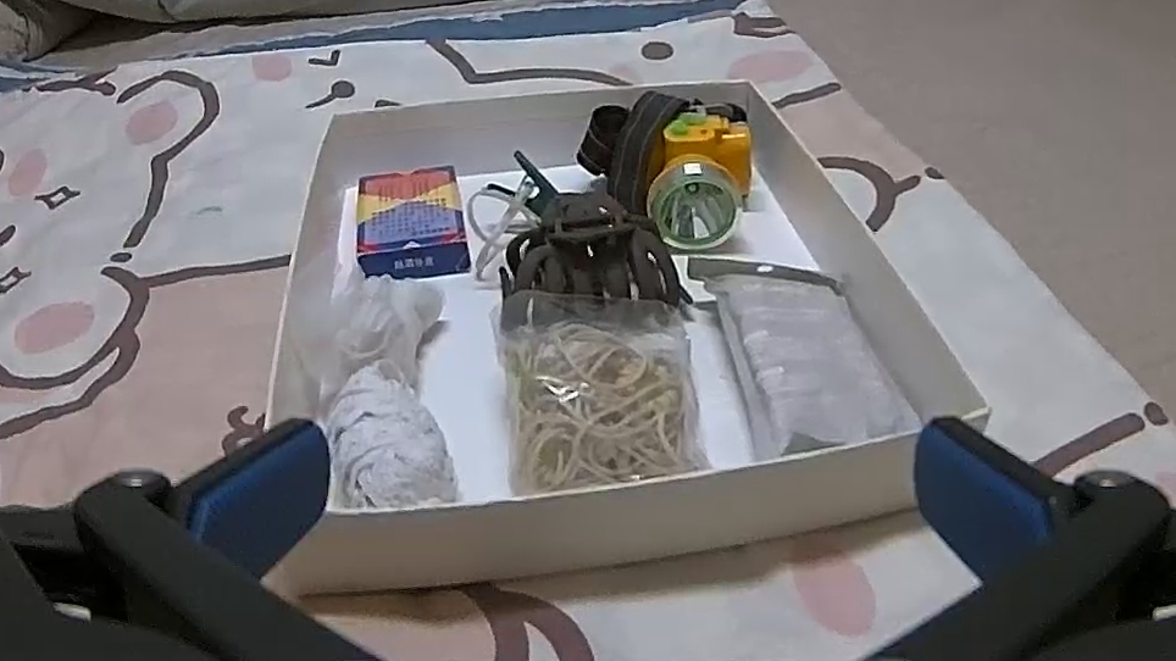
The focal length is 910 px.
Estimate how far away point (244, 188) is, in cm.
54.6
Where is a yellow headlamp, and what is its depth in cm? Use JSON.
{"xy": [697, 185], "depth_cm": 47.8}
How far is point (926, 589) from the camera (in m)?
0.300
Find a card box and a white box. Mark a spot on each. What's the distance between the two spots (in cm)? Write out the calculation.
Card box: at (414, 225), depth ≈ 48.5 cm
White box: at (611, 545), depth ≈ 30.8 cm
Difference in the image plane ≈ 15.6 cm
Depth difference = 48.5 - 30.8 = 17.7 cm
Total distance = √(difference in the image plane² + depth difference²) = √(15.6² + 17.7²) = 23.6 cm
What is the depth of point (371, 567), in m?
0.294
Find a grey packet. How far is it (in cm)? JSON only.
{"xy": [825, 368], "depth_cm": 38.1}
